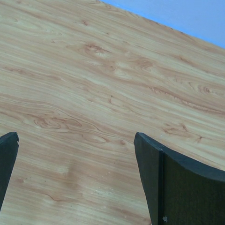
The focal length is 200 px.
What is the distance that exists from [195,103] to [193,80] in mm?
58

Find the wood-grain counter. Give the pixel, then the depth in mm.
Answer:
(97, 70), 411 mm

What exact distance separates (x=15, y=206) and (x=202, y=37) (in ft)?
1.858

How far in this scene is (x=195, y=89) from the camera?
1.574ft

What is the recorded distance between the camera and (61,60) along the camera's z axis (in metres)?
0.390

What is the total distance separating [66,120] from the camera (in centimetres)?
34.9

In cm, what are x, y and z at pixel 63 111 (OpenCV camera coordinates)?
(-8.8, -0.1, 35.3)

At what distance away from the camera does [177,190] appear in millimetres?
88

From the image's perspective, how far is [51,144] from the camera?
324 mm

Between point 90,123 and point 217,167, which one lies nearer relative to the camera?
point 90,123

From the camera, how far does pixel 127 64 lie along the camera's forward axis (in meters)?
0.442

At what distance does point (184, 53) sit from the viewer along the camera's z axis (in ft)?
1.687

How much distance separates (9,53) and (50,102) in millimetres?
127

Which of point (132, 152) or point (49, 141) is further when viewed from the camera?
point (132, 152)

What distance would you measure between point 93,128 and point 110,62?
0.153 meters

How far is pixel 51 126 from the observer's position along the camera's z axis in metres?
0.335

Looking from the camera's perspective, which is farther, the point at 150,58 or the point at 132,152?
the point at 150,58

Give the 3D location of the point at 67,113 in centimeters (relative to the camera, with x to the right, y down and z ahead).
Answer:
(-8.2, 0.1, 35.4)
